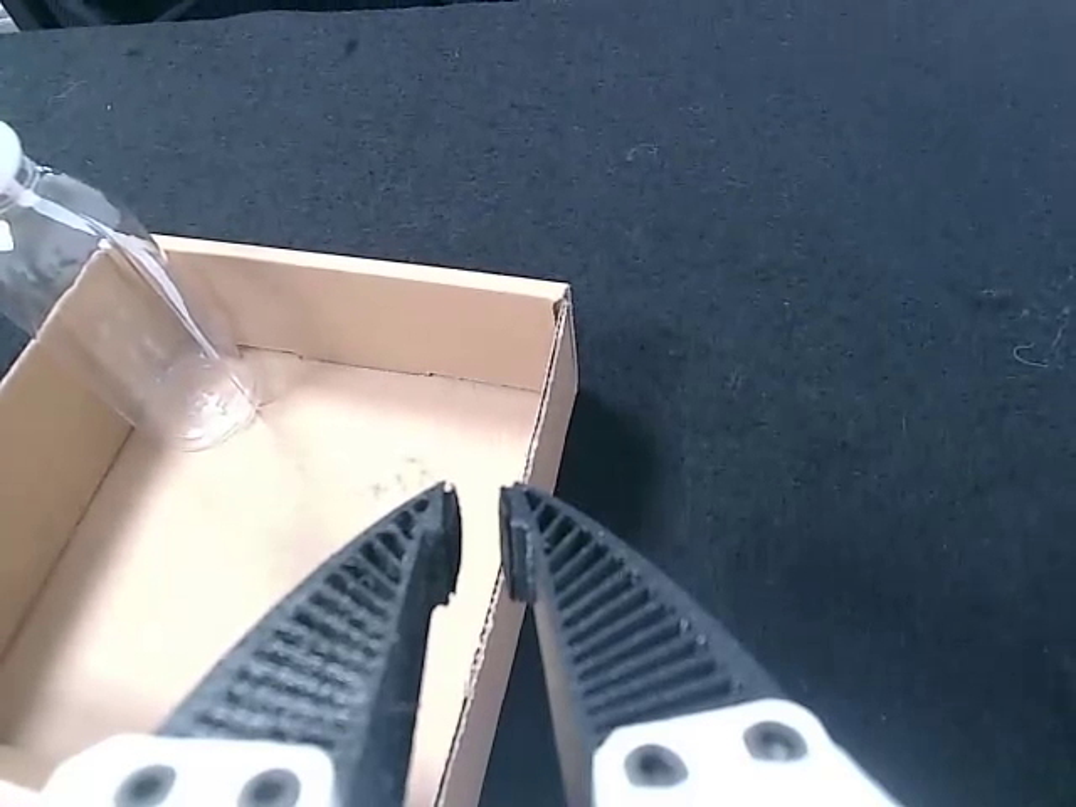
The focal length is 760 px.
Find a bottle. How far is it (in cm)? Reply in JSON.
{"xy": [84, 268], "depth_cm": 18.6}
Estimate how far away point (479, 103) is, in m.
0.321
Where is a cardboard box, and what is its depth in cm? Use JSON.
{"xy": [416, 377], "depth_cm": 25.5}
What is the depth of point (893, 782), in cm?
17.9
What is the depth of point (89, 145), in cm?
34.4
